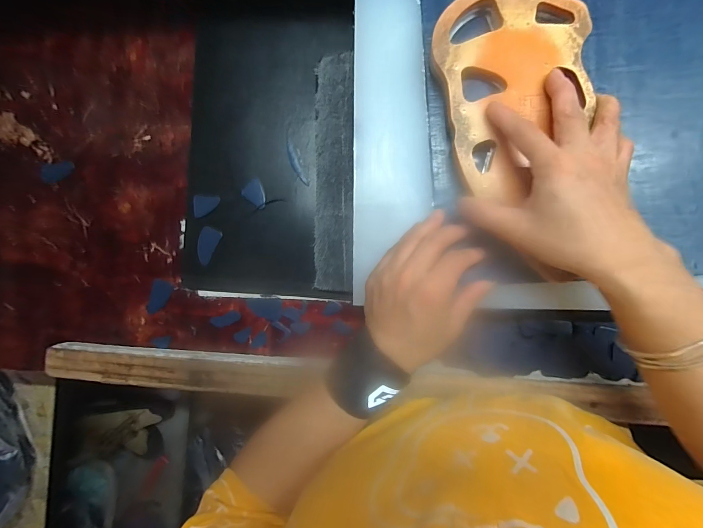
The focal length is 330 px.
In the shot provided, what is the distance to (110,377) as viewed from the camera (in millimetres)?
360

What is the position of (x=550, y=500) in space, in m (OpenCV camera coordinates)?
(0.100, 0.119, 0.169)

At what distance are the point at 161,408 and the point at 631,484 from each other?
1.169 m

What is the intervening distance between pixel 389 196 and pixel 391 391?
0.164m

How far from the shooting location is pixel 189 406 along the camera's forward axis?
1.090 metres

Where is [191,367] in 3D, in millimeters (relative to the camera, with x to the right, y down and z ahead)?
(-166, 107, 347)

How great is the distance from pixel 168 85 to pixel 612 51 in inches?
16.94

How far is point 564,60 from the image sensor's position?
0.846ft

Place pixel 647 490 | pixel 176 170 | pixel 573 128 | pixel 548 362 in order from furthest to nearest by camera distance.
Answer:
pixel 176 170
pixel 548 362
pixel 573 128
pixel 647 490

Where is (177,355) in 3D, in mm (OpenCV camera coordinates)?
(-185, 97, 356)

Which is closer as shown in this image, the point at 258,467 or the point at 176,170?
the point at 258,467

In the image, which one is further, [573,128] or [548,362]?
[548,362]

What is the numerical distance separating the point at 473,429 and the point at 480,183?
17.9 cm

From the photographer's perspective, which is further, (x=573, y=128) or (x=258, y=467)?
(x=258, y=467)

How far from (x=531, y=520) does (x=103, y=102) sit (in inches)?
21.03

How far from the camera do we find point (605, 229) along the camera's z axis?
0.207 m

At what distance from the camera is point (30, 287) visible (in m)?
0.389

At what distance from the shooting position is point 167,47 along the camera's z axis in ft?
1.221

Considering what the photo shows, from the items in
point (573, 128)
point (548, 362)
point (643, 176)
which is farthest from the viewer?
point (548, 362)

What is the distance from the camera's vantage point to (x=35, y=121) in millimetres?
391

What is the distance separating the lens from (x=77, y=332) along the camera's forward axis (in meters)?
0.386

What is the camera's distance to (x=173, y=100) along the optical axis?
371mm

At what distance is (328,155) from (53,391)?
718mm
